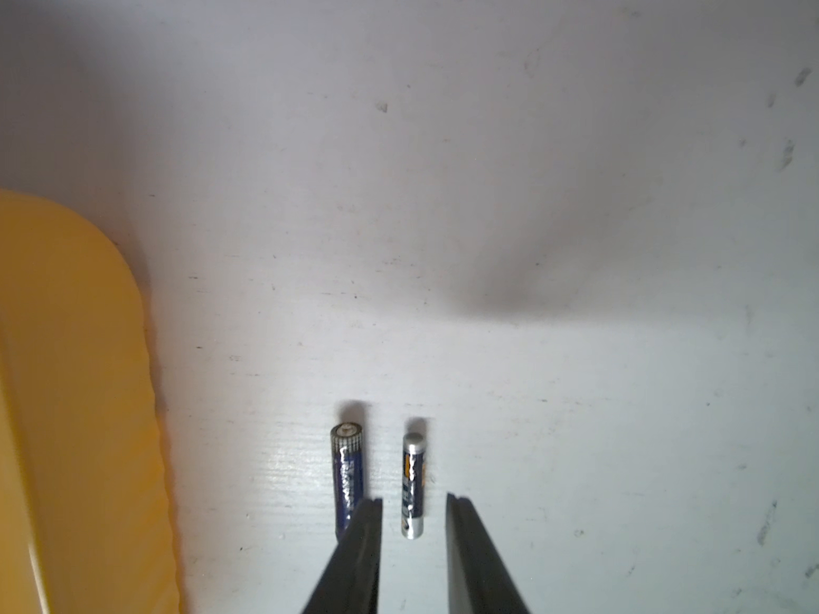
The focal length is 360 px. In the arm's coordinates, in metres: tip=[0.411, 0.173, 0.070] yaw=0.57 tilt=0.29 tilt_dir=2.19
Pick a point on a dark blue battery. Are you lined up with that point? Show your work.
Dark blue battery: at (347, 434)
Going straight down, the gripper lands at: (412, 419)
Gap right in the picture: about -0.025 m
Gap up in the picture: about -0.002 m
Picture right, in the arm's axes = (cos(yaw), sin(yaw)) = (cos(0.57), sin(0.57)) = (0.842, 0.540)
Picture up, in the arm's axes = (-sin(yaw), cos(yaw)) = (-0.540, 0.842)
Move = gap right * picture right + gap up * picture up = -0.025 * (0.842, 0.540) + (-0.002) * (-0.540, 0.842) = (-0.020, -0.015) m
Target = tip + move = (0.411, 0.173) + (-0.020, -0.015) = (0.391, 0.158) m
Length of the move = sqrt((-0.020)^2 + (-0.015)^2) = 0.025 m
Lined up (within 0.02 m)? 0.025 >= 0.02, so no
